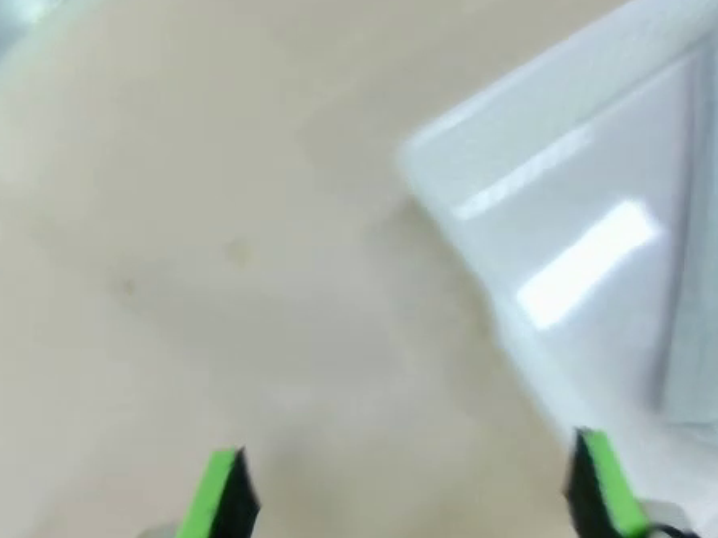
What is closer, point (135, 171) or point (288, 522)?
point (288, 522)

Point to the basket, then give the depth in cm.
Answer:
(492, 159), 23.4 cm

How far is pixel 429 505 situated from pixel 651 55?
0.232 metres

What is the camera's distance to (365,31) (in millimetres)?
282

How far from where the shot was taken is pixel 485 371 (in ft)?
0.813

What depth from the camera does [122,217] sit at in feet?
0.934

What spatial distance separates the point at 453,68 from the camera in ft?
0.892

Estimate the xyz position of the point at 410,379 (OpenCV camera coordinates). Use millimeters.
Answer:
(23, 49, 252)

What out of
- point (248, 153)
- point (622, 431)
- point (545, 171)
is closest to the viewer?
point (622, 431)

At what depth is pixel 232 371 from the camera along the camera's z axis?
26.3 centimetres

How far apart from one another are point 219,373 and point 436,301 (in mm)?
106

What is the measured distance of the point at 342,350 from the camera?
258mm

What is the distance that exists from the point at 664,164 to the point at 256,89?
0.675 feet

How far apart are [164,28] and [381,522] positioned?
28.6 cm

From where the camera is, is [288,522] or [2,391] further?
[2,391]

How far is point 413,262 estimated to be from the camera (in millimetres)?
260

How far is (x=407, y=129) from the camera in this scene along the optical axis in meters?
0.270

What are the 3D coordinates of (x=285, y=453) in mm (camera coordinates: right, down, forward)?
(-34, 84, 254)
